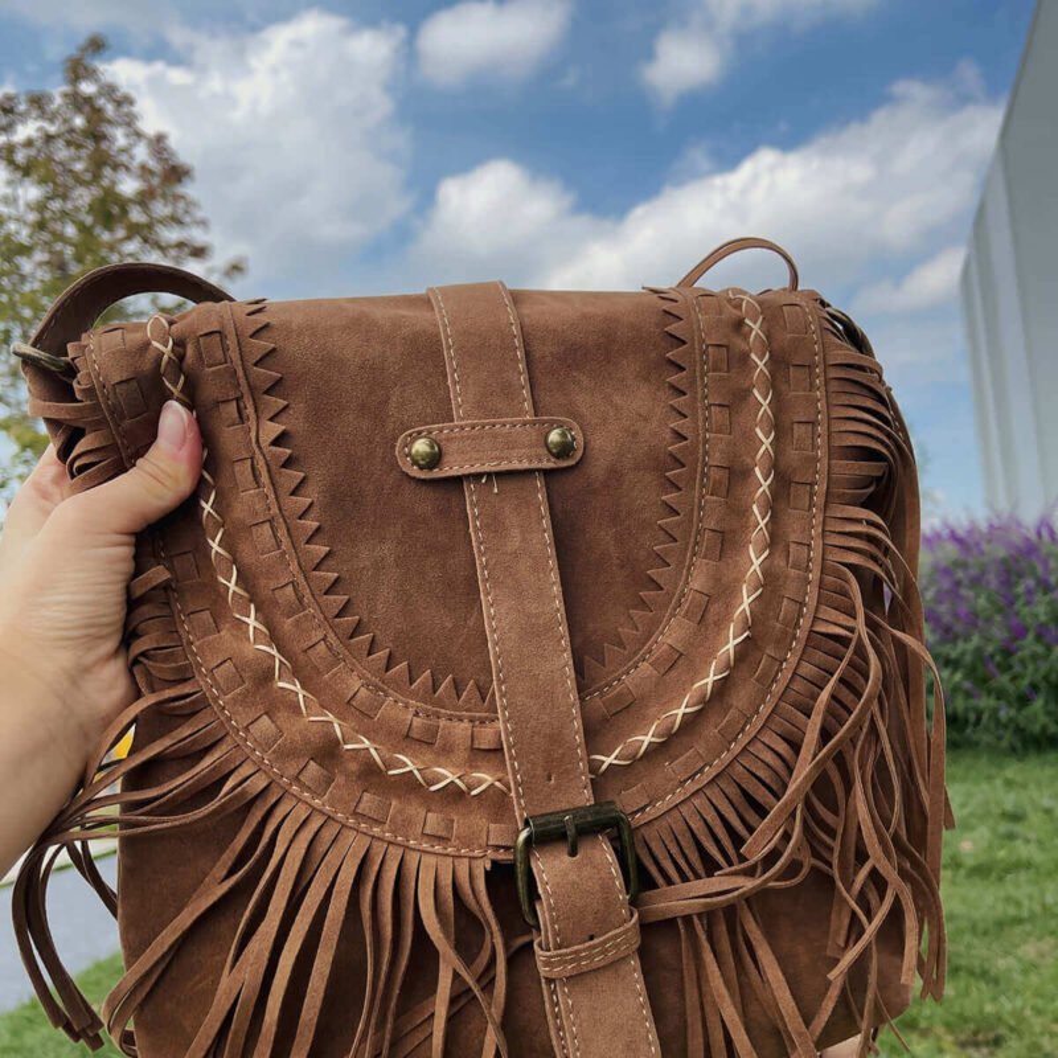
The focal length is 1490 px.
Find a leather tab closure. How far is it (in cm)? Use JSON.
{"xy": [489, 447], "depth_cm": 50.5}
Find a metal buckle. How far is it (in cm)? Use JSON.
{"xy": [571, 837], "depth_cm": 47.7}
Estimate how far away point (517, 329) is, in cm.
51.8
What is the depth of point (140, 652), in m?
0.491
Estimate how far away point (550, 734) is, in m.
0.486
